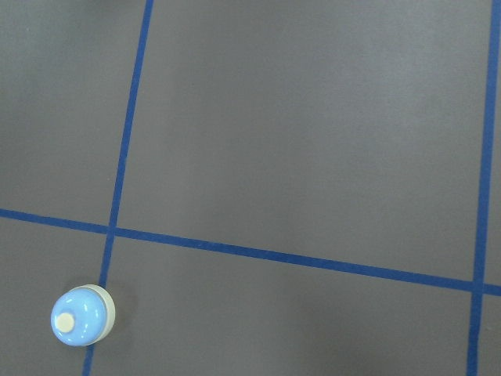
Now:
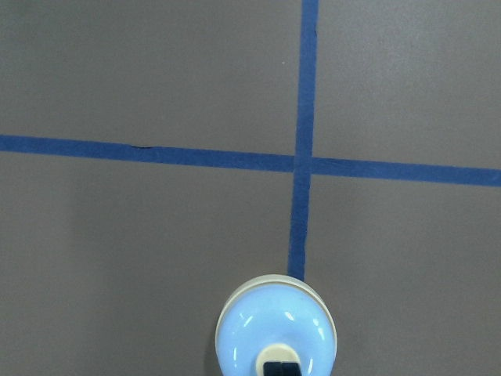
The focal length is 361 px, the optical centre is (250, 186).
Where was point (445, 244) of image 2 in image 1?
[182, 274]
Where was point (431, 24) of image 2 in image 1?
[189, 160]
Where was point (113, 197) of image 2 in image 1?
[33, 238]
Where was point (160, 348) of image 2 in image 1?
[46, 314]
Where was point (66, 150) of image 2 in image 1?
[15, 213]
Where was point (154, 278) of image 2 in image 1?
[47, 279]
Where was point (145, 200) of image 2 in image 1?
[47, 240]
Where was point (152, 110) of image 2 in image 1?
[55, 196]
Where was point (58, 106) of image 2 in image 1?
[14, 191]
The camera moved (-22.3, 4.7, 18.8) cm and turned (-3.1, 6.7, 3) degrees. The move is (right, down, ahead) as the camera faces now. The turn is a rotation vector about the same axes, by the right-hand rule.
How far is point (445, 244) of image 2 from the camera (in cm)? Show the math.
In image 1: (182, 274)
Lens distortion: small
Without the rotation = (182, 274) rotated by (3.1, -6.7, -3) degrees = (143, 260)
Shift in x = 143 - 445 = -302 px
Pixels from centre = 143 - 250 = -107 px
Depth = (focal length * move right - pixels from centre * move ahead) / shift = (361 * (-22.3) - (-107) * 18.8) / (-302) = (-8050.3 - (-2011.6)) / (-302) = -6038.7 / (-302) = 20.0 cm
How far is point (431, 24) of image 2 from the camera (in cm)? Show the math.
In image 1: (189, 160)
Lens distortion: small
Without the rotation = (189, 160) rotated by (3.1, -6.7, -3) degrees = (142, 144)
Shift in x = 142 - 431 = -289 px
Pixels from centre = 142 - 250 = -108 px
Depth = (focal length * move right - pixels from centre * move ahead) / shift = (361 * (-22.3) - (-108) * 18.8) / (-289) = (-8050.3 - (-2030.4)) / (-289) = -6019.9 / (-289) = 20.8 cm
